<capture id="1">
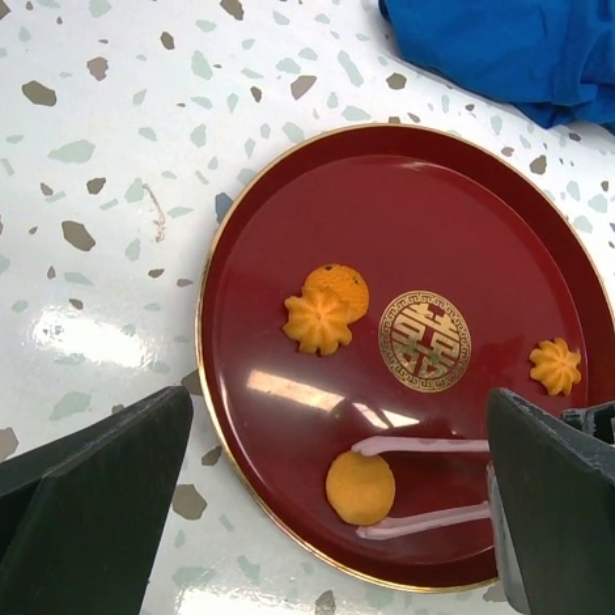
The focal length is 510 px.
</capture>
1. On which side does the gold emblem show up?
right
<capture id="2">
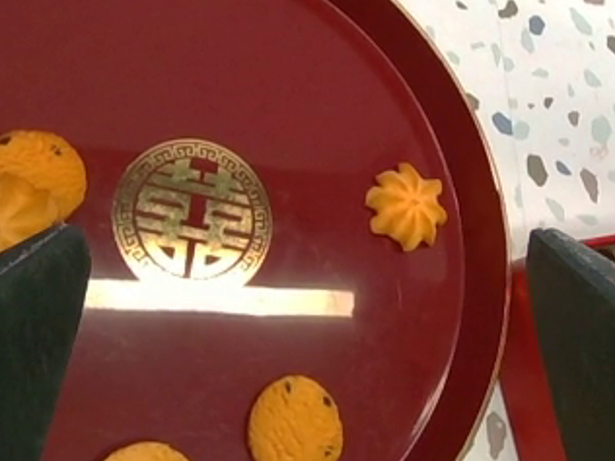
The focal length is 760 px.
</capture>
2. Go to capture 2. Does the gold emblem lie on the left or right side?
left
